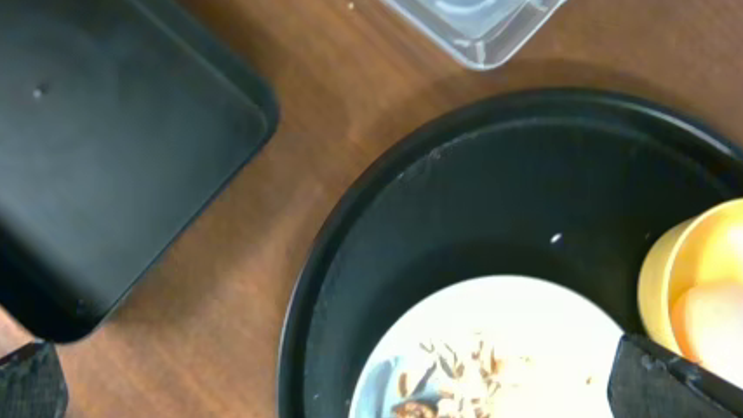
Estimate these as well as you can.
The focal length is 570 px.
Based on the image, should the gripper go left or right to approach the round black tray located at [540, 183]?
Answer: right
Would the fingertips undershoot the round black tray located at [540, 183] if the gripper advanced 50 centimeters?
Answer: no
